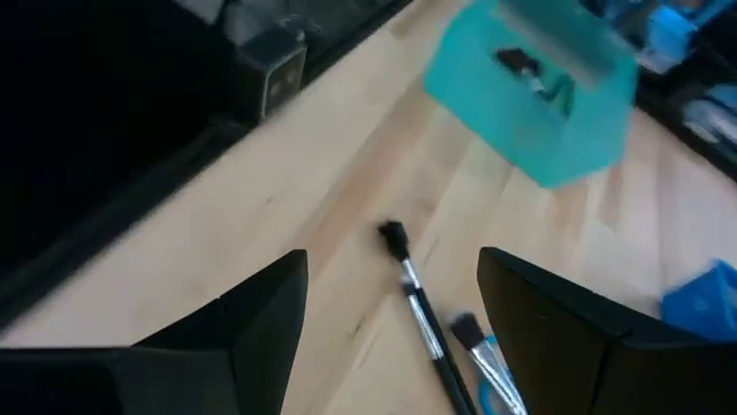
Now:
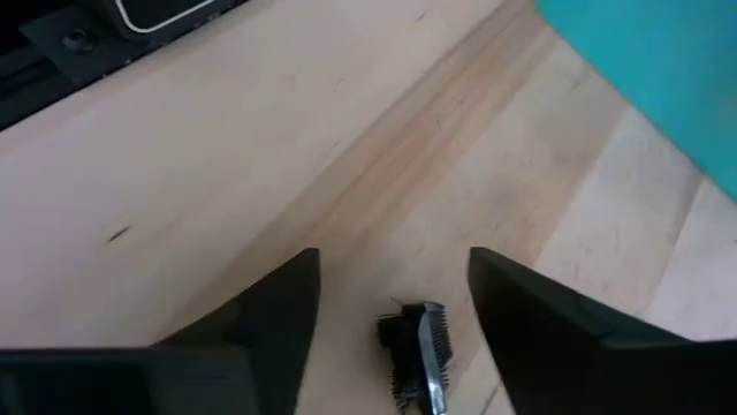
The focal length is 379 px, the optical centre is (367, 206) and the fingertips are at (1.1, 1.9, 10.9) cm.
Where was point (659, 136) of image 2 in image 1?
[490, 148]
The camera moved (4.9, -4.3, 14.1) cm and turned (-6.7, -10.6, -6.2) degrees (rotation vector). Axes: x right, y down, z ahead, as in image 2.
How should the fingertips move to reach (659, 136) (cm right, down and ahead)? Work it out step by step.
Match in image 1: (490, 148)
Lens distortion: small
Corrected for the turn = (490, 148) rotated by (6.7, 10.6, 6.2) degrees = (587, 114)
Parallax in x = 587 − 659 = -72 px
Pixels from centre = 587 − 367 = 220 px
Depth = (focal length × move right − pixels from centre × move ahead) ÷ parallax = (379 × 4.9 − 220 × 14.1) ÷ (-72) = (1857.1 − 3102) ÷ (-72) = -1244.9 ÷ (-72) = 17.3 cm
Right of the camera ≈ 13.5 cm
Down from the camera ≈ -3.2 cm
Offset = (right, down, depth) − fingertips = (13.5, -3.2, 17.3) − (1.1, 1.9, 10.9) = (12.4, -5.1, 6.4) cm
Would the fingertips close on that exact spot? no
